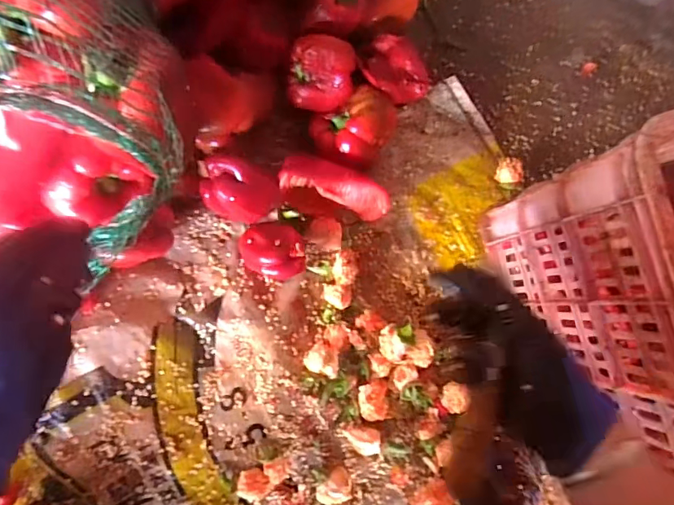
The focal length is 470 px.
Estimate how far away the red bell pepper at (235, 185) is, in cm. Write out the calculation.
Edges: (199, 192), (280, 192)
Real size: about 9.3 cm
Apparent size = 280 - 199 = 81 px
Distance from the camera = focal length * real size / apparent size = 470 * 9.3 / 81 = 54.0 cm
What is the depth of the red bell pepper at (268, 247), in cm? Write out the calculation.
Edges: (238, 250), (304, 250)
Real size: about 7.6 cm
Apparent size = 304 - 238 = 66 px
Distance from the camera = focal length * real size / apparent size = 470 * 7.6 / 66 = 54.1 cm
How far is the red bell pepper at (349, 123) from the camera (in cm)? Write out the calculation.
Edges: (320, 151), (393, 104)
Real size: about 10.8 cm
Apparent size = sqrt((393 - 320)^2 + (151 - 104)^2) = 87 px
Distance from the camera = focal length * real size / apparent size = 470 * 10.8 / 87 = 58.3 cm
